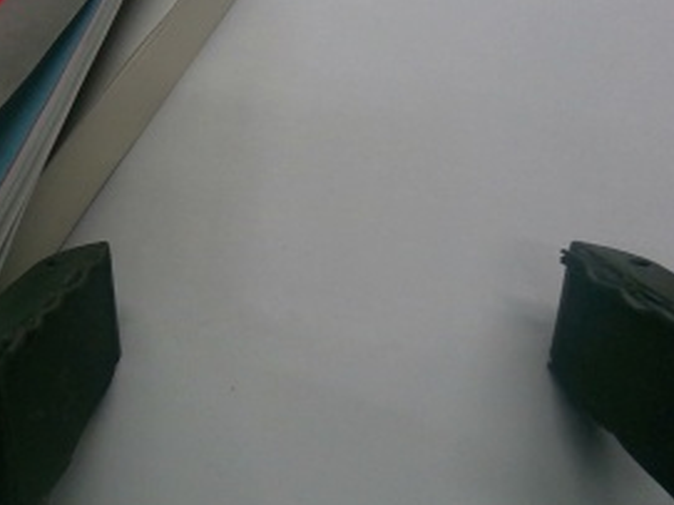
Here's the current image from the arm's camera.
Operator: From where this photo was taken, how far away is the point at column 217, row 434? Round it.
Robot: 9 centimeters
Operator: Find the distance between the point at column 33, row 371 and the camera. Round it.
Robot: 6 centimeters
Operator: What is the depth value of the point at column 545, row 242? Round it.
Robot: 12 centimeters
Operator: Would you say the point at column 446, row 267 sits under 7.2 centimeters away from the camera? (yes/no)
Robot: no
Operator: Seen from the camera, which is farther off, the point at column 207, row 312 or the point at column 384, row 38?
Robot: the point at column 384, row 38
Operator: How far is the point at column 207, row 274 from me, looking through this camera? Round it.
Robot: 11 centimeters
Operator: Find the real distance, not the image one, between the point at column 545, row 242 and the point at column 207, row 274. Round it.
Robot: 7 centimeters
